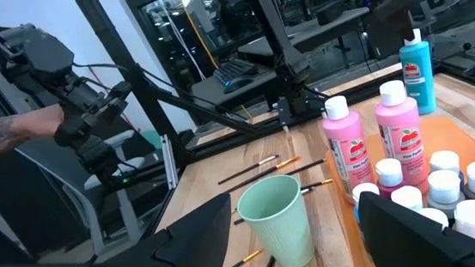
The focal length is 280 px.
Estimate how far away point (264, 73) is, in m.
1.152
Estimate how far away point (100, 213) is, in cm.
130.1
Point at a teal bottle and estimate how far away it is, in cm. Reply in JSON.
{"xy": [416, 61], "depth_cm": 51.5}
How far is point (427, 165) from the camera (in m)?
0.435
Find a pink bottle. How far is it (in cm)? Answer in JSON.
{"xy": [397, 112], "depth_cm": 33.1}
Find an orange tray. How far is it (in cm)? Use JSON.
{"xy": [444, 137], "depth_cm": 42.2}
